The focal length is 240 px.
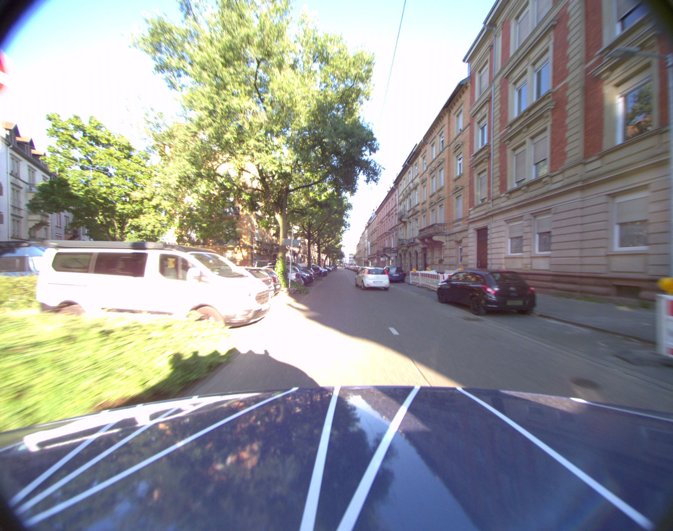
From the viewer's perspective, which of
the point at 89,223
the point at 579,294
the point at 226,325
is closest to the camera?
the point at 226,325

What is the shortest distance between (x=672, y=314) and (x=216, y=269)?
8.38 meters

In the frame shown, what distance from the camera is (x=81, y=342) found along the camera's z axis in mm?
2547

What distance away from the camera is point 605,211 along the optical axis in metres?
8.42

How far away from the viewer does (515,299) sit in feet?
22.6

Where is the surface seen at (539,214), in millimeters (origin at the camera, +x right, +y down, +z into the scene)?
(9551, -2541, 11174)

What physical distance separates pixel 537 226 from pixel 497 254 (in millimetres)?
2859

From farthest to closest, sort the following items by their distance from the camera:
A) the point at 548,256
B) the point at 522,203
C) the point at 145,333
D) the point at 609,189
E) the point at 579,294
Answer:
the point at 522,203 > the point at 548,256 > the point at 579,294 > the point at 609,189 > the point at 145,333

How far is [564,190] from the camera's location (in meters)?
9.63

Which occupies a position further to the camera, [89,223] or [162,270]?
[89,223]

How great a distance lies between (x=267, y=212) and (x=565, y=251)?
16.1 meters

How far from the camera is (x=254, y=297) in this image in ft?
18.2

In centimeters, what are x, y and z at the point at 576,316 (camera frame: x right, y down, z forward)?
(732, 149, 726)

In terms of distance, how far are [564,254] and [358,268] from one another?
47.7m

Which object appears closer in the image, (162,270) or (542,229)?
(162,270)

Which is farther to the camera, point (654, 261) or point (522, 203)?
point (522, 203)

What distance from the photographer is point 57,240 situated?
124 ft

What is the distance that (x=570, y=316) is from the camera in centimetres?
734

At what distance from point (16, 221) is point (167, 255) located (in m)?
42.4

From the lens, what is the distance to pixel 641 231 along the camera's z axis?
7.69 meters

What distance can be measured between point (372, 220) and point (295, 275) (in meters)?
57.3

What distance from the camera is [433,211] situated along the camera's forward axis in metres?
24.2

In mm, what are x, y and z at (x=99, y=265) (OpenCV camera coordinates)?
(-5112, -64, 5074)
